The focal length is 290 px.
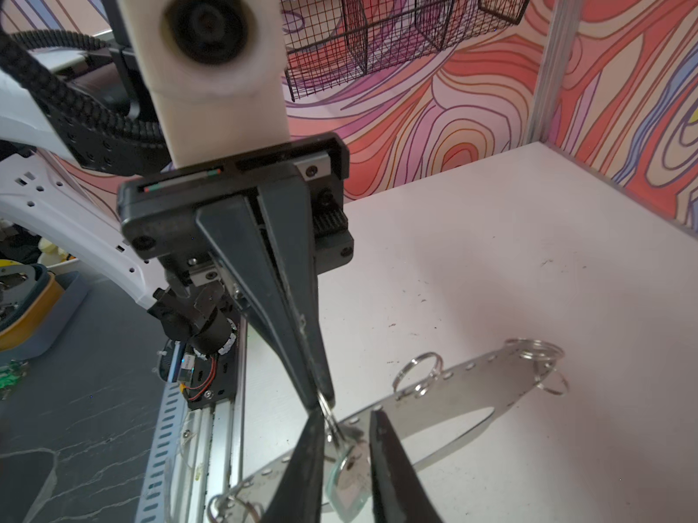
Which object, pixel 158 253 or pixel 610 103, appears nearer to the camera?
pixel 158 253

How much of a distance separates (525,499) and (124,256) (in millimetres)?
501

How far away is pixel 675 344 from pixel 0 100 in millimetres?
684

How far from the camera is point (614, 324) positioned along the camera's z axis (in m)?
0.390

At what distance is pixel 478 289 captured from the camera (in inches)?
18.29

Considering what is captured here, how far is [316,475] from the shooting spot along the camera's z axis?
70mm

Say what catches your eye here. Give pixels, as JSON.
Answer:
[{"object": "pale tag", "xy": [350, 487]}]

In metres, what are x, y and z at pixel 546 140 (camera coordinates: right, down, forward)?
(0.478, -0.275, 0.719)

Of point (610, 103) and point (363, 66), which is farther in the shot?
point (610, 103)

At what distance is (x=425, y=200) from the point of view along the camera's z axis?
0.636 m

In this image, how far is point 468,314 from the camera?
44.1cm

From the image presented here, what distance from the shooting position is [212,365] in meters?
0.441

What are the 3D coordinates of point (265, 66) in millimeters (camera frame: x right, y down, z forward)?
(-23, -50, 80)

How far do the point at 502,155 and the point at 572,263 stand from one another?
32.7cm

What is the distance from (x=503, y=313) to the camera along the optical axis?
43.0 centimetres

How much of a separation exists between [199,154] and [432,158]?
68.9 cm

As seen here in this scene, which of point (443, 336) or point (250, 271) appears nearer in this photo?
point (250, 271)

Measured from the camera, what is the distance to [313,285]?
109 mm
